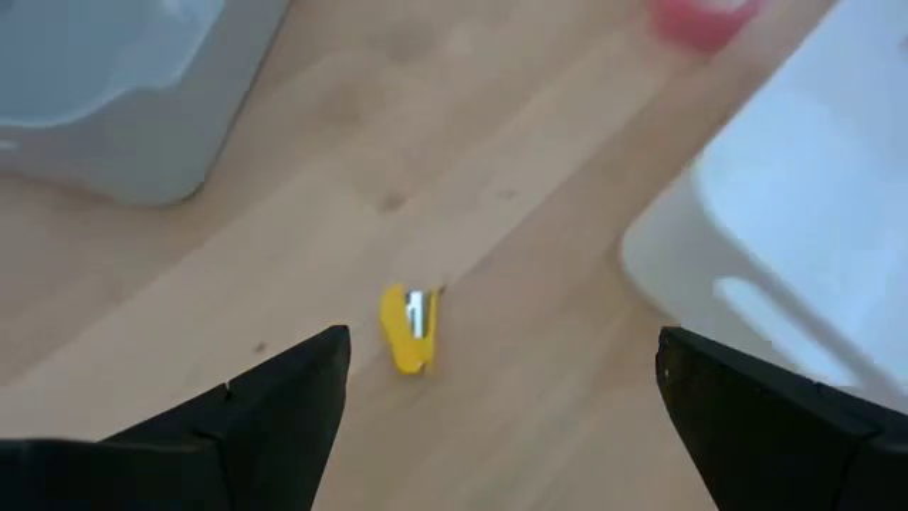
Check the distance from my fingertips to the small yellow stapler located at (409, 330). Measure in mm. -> Approx. 93 mm
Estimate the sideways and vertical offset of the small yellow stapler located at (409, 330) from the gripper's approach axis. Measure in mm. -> Left by 31 mm, down by 40 mm
